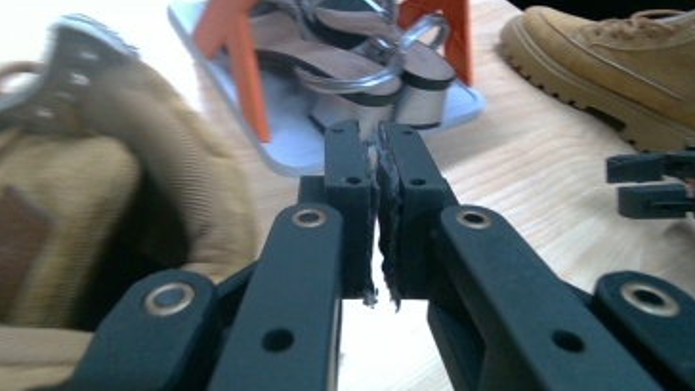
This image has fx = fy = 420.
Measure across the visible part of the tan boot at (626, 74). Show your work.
Actual size: about 13.1 cm
Edges: (623, 20), (632, 144)
Size in the image = sqrt((632 - 623)^2 + (144 - 20)^2) = 124 px
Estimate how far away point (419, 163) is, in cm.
9.5
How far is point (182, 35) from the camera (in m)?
0.385
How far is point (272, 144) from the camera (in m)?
0.306
